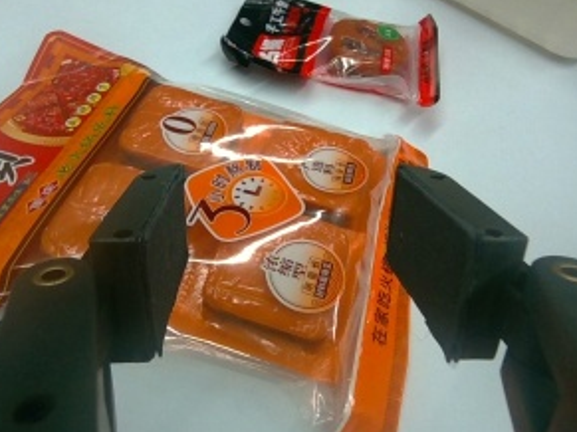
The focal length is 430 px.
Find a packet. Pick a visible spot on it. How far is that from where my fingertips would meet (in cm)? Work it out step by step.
Where the fingertips would meet: pixel (282, 195), depth ≈ 10.8 cm
Packet: pixel (294, 36), depth ≈ 32.0 cm
Forward = object depth − fingertip depth = 32.0 − 10.8 = 21.2 cm
Right of the fingertips ≈ 1.8 cm
Down from the fingertips ≈ -12.8 cm
Straight-line distance = √(forward² + right² + down²) = √(21.2² + 1.8² + (-12.8)²) = 24.8 cm
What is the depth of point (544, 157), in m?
0.287
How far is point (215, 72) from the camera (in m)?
0.303
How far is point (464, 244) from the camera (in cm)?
7.9
